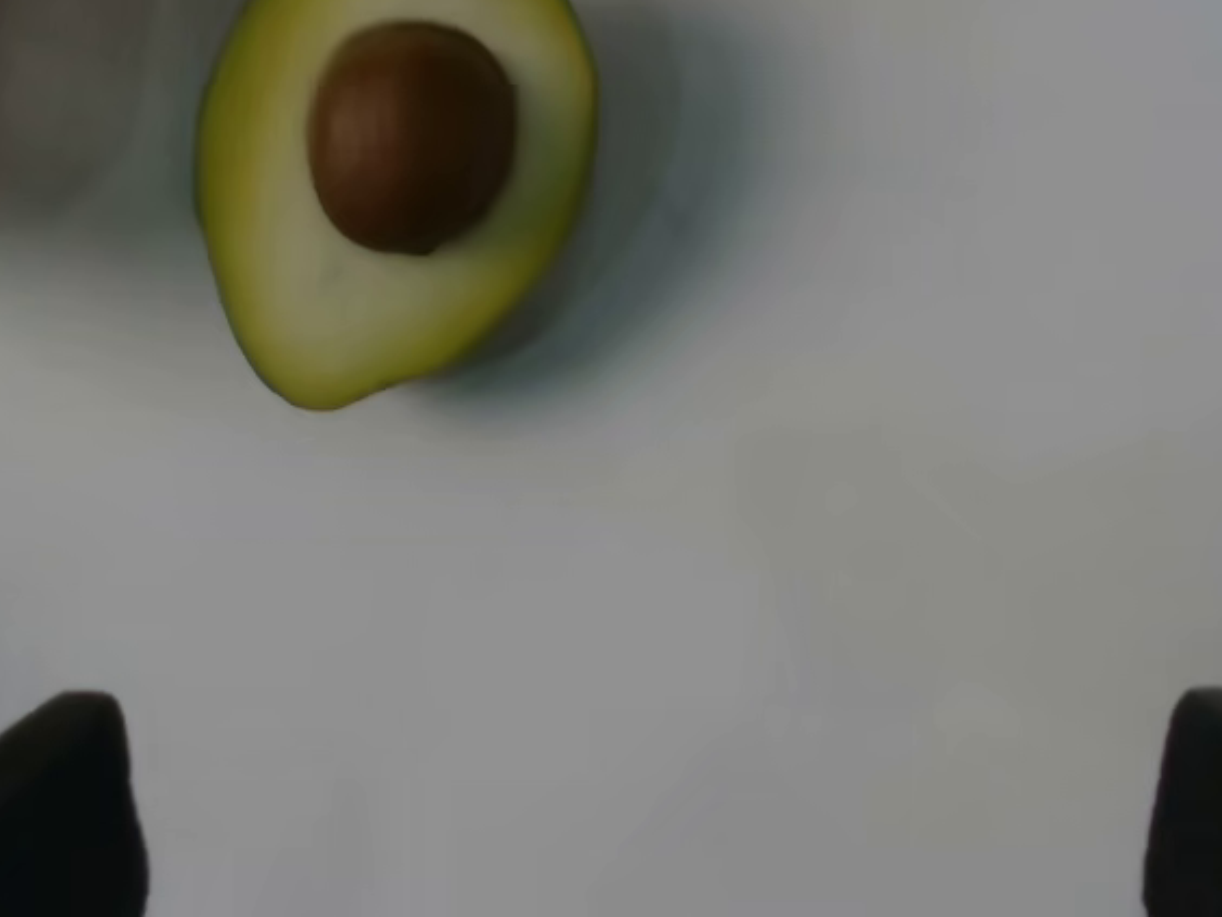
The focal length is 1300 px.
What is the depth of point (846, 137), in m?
0.245
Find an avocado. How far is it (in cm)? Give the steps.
Location: (395, 148)
Edges: (202, 222), (591, 55)
Span in pixels = sqrt((591 - 202)^2 + (222 - 55)^2) = 423 px
True span ≈ 7.1 cm
Distance from the camera = focal length * true span / span in pixels = 1300 * 7.1 / 423 = 21.8 cm
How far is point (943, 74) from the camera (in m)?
0.242
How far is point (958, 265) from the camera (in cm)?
24.3
